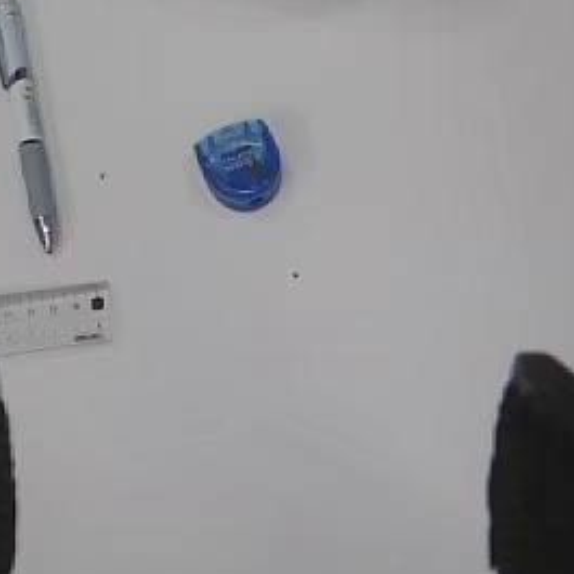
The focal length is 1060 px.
narrower than 6cm, the blue sharpener at column 235, row 163?
A) Yes
B) No
Answer: A
